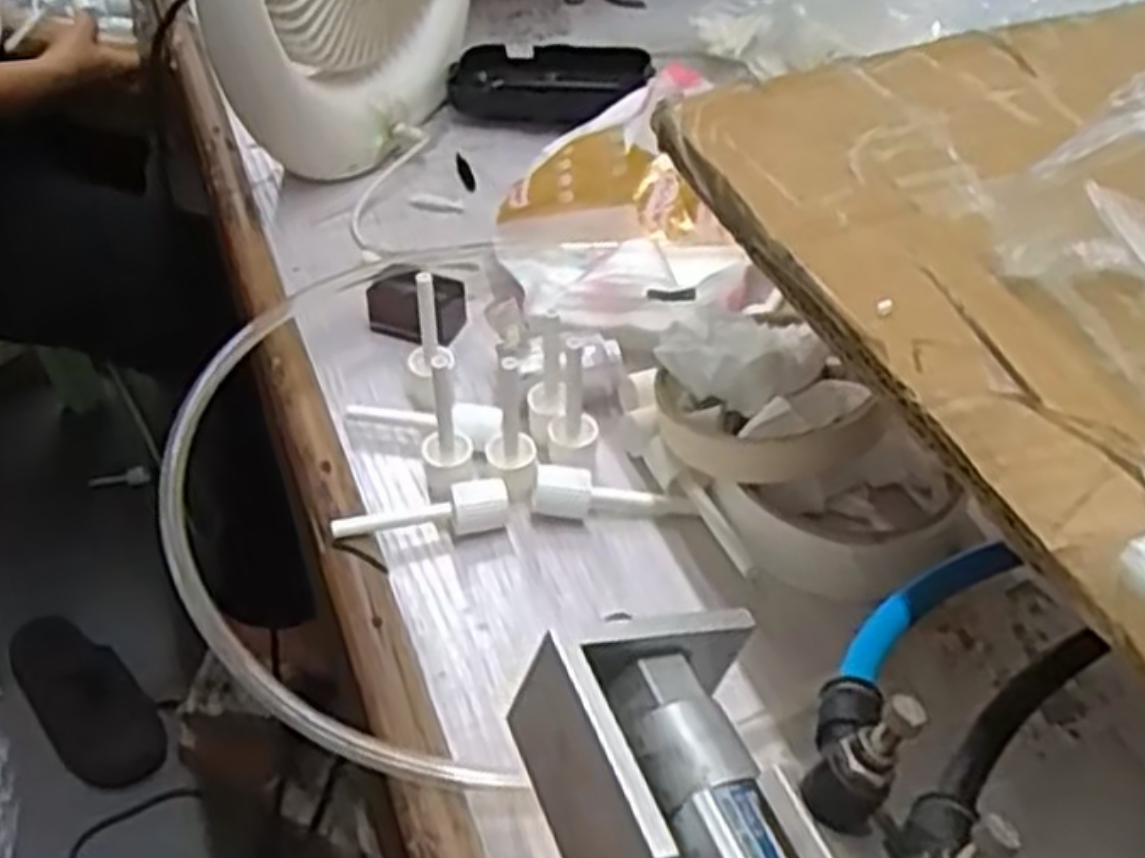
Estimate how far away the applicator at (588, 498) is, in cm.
42.4
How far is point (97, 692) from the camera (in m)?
1.147
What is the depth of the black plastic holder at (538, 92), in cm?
64.6
